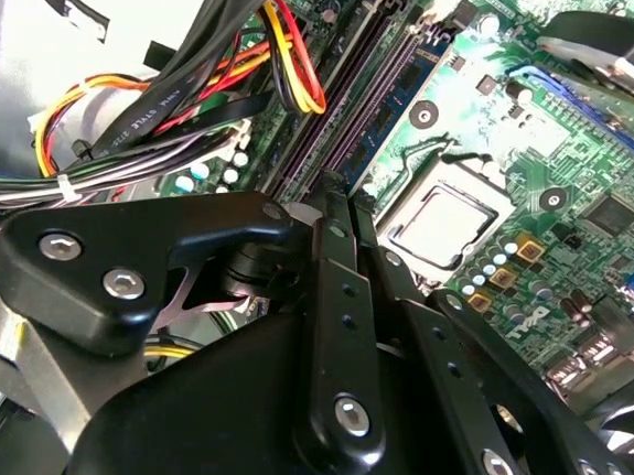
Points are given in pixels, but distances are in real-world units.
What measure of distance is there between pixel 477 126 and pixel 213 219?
0.128m

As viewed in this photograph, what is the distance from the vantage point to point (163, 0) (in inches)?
6.63

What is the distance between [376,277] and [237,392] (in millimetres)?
60

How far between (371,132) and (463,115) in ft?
0.131

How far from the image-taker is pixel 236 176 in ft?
0.590

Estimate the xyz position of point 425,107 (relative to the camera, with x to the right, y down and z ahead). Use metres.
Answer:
(0.043, -0.052, 0.175)

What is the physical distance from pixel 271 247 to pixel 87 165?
6.2cm

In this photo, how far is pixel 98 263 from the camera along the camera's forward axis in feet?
0.234

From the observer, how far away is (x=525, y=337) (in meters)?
0.246

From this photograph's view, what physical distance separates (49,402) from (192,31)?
0.086 metres

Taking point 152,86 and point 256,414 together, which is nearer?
point 256,414

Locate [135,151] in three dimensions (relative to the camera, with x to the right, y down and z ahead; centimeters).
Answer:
(-5.2, -2.5, 12.4)

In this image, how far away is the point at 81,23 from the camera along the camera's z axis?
11.7 cm

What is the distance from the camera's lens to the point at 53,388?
0.215 feet

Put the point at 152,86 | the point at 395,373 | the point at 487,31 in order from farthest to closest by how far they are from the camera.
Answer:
the point at 487,31, the point at 152,86, the point at 395,373

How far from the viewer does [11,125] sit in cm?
19.7

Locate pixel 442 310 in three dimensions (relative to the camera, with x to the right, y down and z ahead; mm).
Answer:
(32, 19, 114)

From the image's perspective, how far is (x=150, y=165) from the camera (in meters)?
0.128

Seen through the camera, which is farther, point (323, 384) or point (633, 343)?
point (633, 343)

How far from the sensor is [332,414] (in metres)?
0.062

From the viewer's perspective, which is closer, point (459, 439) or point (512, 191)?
point (459, 439)

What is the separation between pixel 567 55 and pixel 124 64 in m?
0.167

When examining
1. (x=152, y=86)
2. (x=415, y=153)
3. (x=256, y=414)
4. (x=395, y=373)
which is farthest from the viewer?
(x=415, y=153)
